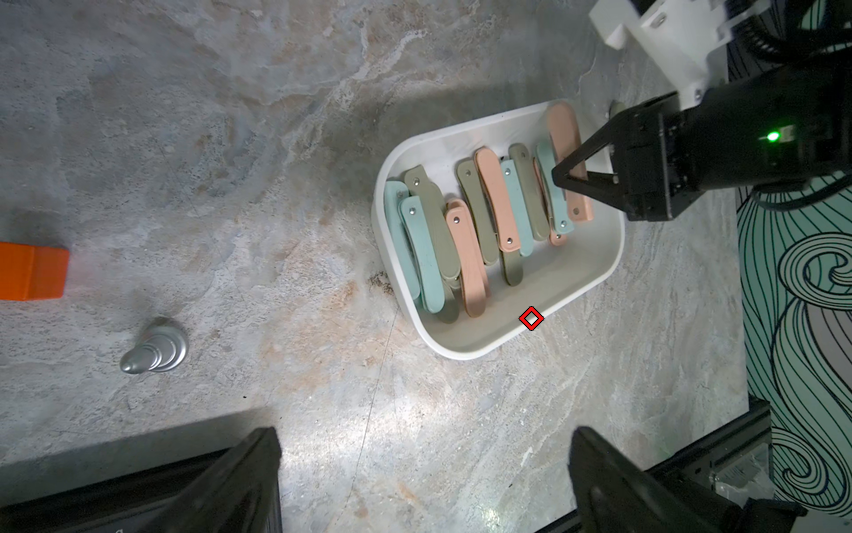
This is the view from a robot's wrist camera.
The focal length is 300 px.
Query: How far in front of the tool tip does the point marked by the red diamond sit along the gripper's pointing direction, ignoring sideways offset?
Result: 14.5 centimeters
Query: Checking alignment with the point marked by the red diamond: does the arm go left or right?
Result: Right
